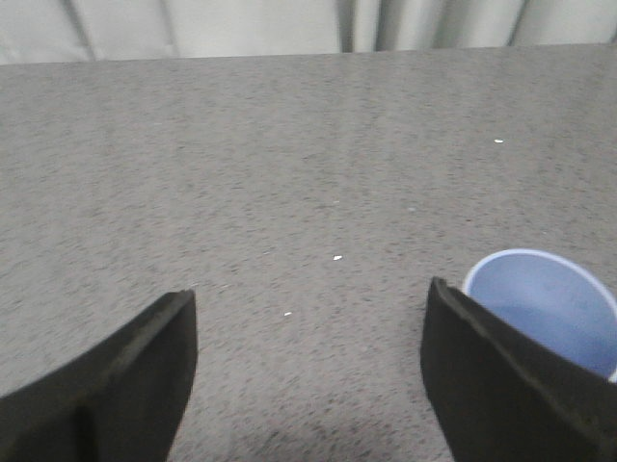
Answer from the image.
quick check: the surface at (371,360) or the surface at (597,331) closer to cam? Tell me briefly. The surface at (597,331) is closer.
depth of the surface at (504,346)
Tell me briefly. 8.3 centimetres from the camera.
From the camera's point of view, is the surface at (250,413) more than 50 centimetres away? no
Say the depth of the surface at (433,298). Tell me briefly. I'd say 11.0 centimetres.
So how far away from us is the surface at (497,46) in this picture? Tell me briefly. Around 60.0 centimetres.
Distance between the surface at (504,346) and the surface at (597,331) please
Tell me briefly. They're about 20.4 centimetres apart.
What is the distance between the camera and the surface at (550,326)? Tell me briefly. It's 27.8 centimetres away.
